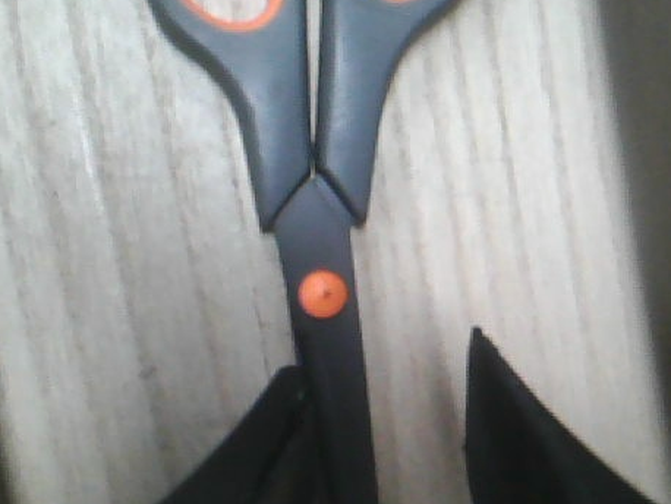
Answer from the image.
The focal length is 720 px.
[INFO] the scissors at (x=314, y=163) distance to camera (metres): 0.151
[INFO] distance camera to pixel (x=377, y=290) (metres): 0.162
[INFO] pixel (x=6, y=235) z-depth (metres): 0.140
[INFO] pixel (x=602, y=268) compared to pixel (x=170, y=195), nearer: pixel (x=170, y=195)
